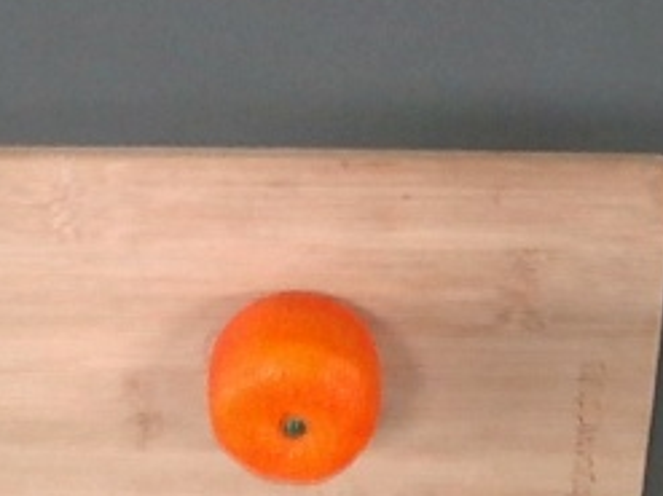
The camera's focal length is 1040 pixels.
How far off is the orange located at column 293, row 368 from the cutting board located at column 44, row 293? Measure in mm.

117 mm

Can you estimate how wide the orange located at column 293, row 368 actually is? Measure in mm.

63 mm

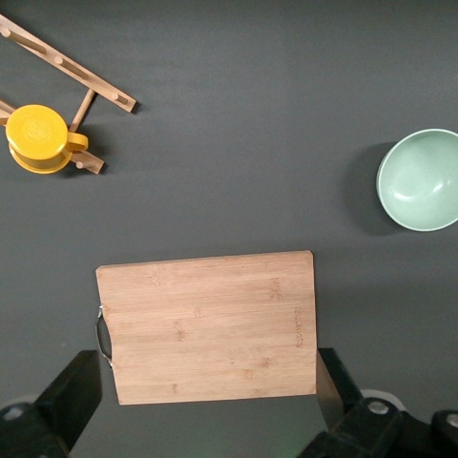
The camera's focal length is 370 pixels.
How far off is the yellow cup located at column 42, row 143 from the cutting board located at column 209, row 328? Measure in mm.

349 mm

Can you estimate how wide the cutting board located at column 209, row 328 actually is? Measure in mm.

324 mm

